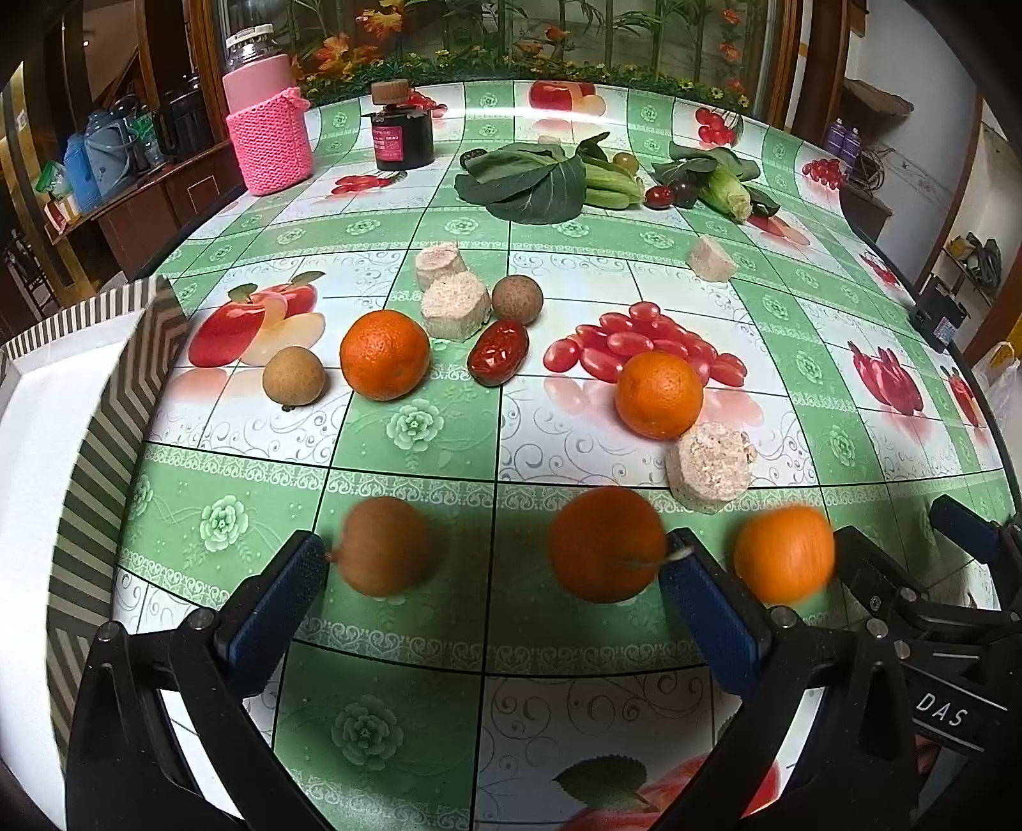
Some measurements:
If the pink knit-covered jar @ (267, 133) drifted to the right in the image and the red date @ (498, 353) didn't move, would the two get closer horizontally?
yes
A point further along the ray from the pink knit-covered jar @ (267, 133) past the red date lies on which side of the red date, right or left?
right
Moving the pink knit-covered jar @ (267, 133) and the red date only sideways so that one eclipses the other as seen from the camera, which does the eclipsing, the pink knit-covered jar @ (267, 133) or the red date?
the red date
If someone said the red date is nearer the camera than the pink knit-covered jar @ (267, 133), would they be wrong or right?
right
